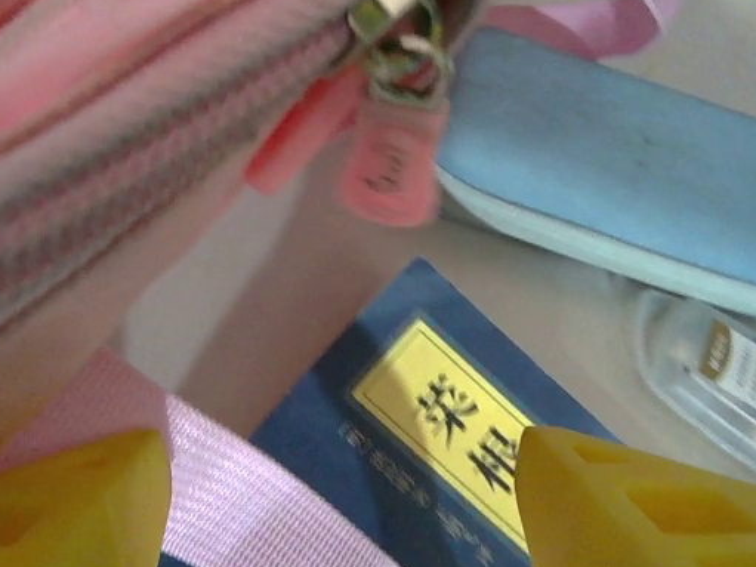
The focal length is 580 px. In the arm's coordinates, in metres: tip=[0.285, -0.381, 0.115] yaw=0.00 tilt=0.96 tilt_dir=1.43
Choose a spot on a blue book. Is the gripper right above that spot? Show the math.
Blue book: pixel (450, 437)
Spot straight below the gripper: (281, 505)
Error right in the image ≈ 0.047 m
Error up in the image ≈ 0.017 m
Image right, in the arm's axes = (cos(yaw), sin(yaw)) = (cos(0.00), sin(0.00)) = (1.000, 0.000)
Image up, in the arm's axes = (-sin(yaw), cos(yaw)) = (0.000, 1.000)
Move = error right × image right + error up × image up = 0.047 × (1.000, 0.000) + 0.017 × (0.000, 1.000) = (0.047, 0.017) m
Target = tip + move = (0.285, -0.381) + (0.047, 0.017) = (0.332, -0.364) m
Distance to move = √(0.047² + 0.017²) = 0.050 m
Lined up (within 0.02 m)? 0.050 ≥ 0.02, so no
